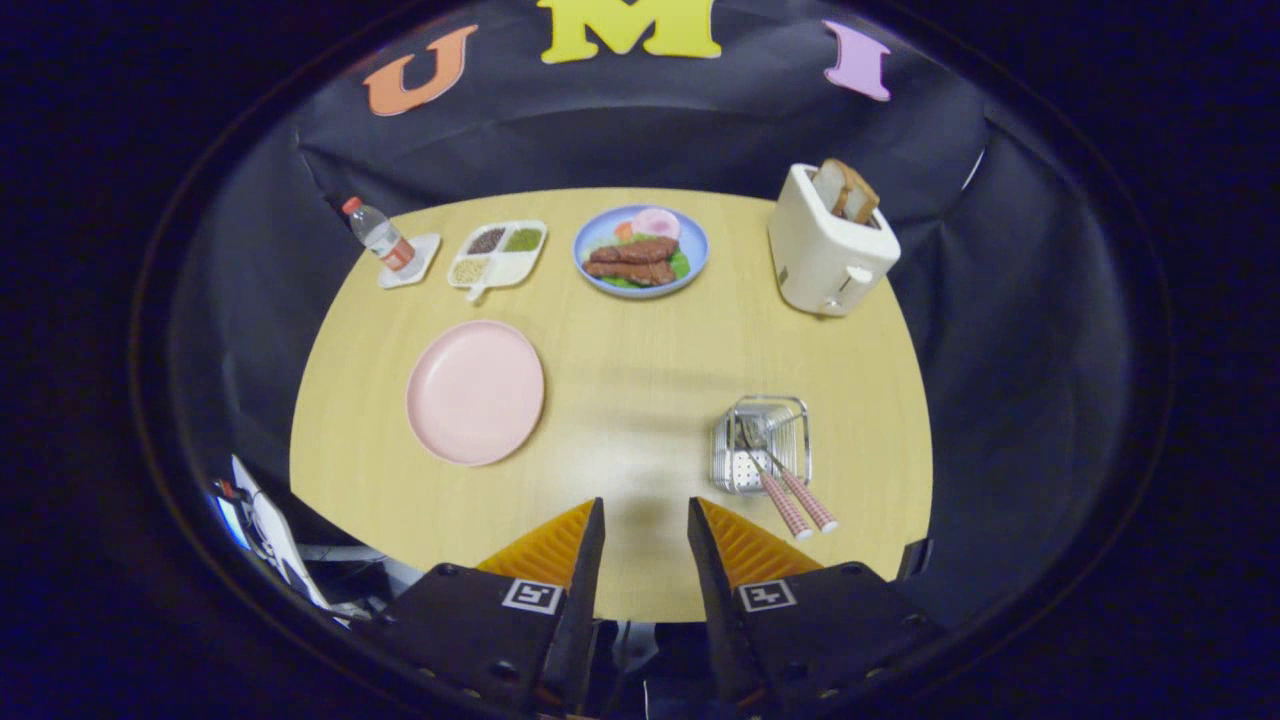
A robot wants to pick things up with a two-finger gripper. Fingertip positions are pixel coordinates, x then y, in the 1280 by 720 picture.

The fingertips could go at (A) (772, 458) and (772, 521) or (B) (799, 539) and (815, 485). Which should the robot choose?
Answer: B

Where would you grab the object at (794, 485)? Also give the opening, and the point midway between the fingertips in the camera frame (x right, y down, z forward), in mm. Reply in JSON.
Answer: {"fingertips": [[802, 535], [815, 478]], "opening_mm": 50, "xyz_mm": [115, 115, 189]}

